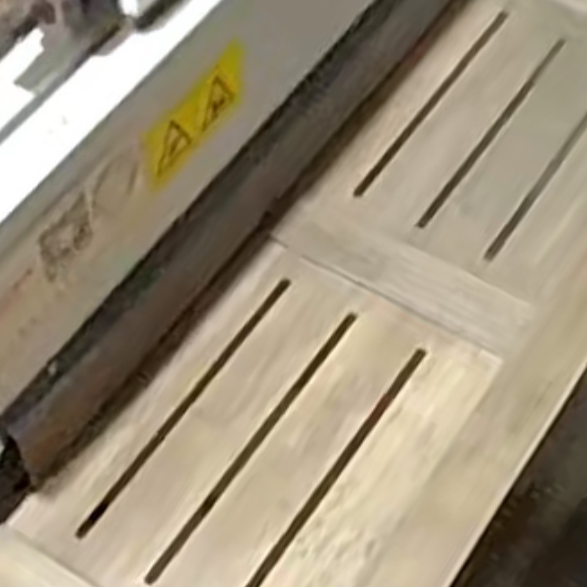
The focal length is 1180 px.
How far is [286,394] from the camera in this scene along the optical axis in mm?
848

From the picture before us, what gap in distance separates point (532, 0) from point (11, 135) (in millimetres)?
597

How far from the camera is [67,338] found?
75.6cm

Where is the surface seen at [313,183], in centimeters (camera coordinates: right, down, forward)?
(1.5, -8.7, 95.9)

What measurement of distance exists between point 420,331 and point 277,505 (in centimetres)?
18.1

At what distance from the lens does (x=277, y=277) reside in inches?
35.66

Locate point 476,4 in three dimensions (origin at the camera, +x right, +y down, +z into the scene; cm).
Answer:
(16.4, -26.0, 110.7)

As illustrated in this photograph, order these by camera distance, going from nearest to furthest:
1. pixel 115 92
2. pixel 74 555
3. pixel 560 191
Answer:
pixel 115 92, pixel 74 555, pixel 560 191

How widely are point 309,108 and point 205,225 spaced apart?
141mm

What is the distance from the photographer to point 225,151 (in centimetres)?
83.9

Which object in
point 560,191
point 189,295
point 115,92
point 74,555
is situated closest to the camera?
point 115,92

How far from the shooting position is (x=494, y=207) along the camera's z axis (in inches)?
37.87

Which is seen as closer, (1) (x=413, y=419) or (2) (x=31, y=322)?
(2) (x=31, y=322)

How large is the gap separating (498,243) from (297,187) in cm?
16.3

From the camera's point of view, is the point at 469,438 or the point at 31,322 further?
the point at 469,438

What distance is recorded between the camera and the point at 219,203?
34.36 inches

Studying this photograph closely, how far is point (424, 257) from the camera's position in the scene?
3.057 ft

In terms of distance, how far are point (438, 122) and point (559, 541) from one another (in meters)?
0.914

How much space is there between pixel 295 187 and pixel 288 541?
0.984 ft

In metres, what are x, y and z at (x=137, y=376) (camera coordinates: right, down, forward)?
(-0.111, 0.059, 0.836)

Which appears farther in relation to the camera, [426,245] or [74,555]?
[426,245]

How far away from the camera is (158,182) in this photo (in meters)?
0.775

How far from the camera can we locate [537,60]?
1060mm
